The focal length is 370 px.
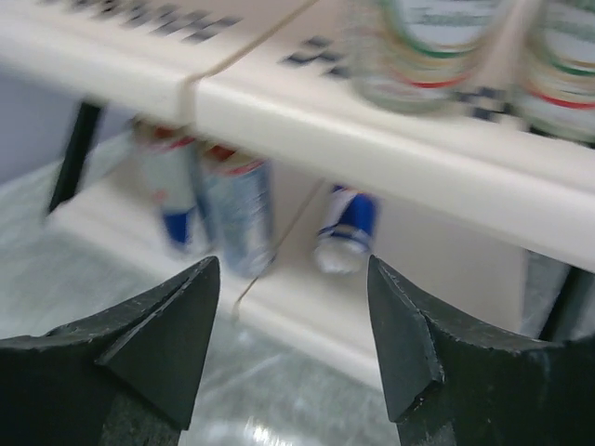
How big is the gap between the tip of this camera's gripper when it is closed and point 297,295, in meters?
0.185

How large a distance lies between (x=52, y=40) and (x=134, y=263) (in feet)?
0.697

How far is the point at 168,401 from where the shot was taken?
95mm

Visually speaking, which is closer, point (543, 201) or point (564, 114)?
point (543, 201)

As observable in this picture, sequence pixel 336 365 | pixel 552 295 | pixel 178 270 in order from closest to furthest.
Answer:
pixel 336 365 < pixel 178 270 < pixel 552 295

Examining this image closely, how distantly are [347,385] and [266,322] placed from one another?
8.5 cm

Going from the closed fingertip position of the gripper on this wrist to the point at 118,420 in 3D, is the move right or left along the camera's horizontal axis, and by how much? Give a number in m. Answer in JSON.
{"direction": "left", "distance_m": 0.032}

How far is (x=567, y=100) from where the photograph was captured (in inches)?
5.88

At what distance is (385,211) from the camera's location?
0.403 metres

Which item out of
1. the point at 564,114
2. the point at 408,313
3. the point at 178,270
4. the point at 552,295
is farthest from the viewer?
the point at 552,295

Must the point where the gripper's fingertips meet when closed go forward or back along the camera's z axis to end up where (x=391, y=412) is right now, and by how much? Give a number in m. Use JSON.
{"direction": "back", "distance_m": 0.046}

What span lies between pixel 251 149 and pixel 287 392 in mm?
214

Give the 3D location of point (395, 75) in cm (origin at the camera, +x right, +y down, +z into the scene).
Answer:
(3.8, -6.0, 15.1)

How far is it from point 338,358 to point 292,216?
156 mm

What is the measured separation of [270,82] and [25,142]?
1.500 ft

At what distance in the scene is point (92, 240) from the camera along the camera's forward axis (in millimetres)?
368

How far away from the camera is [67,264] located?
37.1cm

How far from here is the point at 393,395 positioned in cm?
10.1

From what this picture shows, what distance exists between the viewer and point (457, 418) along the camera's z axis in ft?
0.206

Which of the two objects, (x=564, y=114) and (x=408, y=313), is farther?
(x=564, y=114)

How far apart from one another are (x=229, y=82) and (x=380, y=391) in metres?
0.262

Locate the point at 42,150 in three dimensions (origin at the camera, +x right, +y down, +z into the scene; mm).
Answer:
(-356, -96, 491)

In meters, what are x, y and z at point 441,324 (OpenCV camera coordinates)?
(0.030, 0.023, 0.079)

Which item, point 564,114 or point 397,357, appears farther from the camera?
point 564,114

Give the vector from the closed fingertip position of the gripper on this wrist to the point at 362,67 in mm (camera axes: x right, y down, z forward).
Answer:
(31, -86, 11)

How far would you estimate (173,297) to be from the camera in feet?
0.326

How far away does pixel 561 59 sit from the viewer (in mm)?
143
